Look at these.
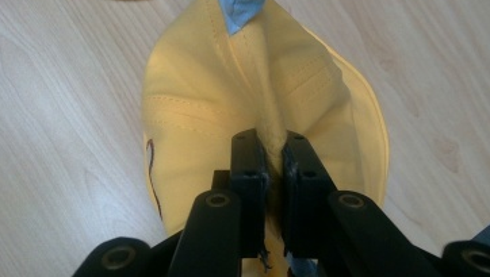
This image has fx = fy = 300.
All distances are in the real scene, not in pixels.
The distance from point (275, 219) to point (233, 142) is 2.8cm.
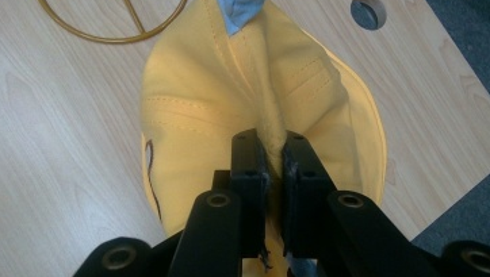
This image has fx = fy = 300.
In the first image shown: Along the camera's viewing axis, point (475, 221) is 29.0cm out.
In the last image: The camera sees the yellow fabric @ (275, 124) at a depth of 10.3cm.
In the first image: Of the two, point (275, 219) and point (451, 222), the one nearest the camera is point (275, 219).
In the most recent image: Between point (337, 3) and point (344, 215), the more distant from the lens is point (337, 3).
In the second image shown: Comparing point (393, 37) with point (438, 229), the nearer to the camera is point (393, 37).
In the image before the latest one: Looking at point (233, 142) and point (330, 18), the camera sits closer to point (233, 142).
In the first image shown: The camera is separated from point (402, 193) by 27.9cm.
